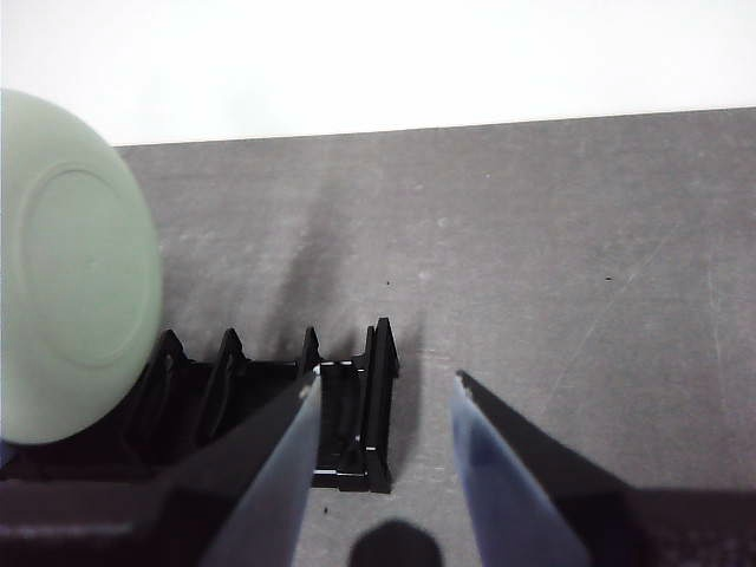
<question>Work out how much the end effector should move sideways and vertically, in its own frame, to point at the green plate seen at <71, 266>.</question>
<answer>Left: 17.9 cm; down: 2.9 cm.</answer>
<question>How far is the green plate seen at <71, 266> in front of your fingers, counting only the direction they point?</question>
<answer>17.1 cm.</answer>
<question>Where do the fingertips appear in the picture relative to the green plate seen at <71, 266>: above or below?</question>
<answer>Below.</answer>
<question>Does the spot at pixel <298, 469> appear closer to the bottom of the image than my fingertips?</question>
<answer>Yes.</answer>
